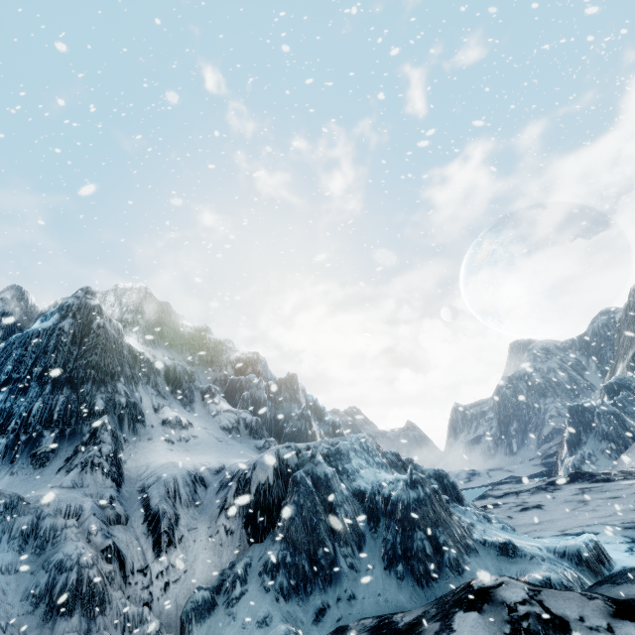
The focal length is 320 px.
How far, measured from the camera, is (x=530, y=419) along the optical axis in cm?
7406

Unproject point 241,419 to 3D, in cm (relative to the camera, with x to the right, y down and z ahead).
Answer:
(-619, 829, 2588)

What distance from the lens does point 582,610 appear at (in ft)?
17.2

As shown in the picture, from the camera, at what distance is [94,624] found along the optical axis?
685cm

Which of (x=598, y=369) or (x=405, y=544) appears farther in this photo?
(x=598, y=369)

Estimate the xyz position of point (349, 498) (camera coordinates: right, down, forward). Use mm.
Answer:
(1135, 6376, 11180)

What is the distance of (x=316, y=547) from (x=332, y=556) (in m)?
0.55

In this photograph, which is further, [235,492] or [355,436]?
[355,436]

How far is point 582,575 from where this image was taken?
834 centimetres

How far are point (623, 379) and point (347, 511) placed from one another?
4811cm

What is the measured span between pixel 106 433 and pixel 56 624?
7.81m

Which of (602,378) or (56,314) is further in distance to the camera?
(602,378)

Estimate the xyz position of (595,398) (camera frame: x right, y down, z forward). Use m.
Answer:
(59.66, 17.33, 68.06)

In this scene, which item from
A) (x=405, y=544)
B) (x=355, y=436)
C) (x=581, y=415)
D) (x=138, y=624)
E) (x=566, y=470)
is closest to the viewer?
(x=138, y=624)

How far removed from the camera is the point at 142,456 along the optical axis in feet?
53.8

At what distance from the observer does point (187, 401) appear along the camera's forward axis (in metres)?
25.8

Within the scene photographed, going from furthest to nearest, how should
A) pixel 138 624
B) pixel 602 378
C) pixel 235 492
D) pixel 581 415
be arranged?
1. pixel 602 378
2. pixel 581 415
3. pixel 235 492
4. pixel 138 624

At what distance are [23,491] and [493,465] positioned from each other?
86.4 metres

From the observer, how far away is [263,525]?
34.7 feet

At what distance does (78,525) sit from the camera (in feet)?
27.6

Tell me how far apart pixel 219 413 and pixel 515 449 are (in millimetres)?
74432

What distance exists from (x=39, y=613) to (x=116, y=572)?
1.92m

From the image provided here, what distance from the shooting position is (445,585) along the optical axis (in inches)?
323
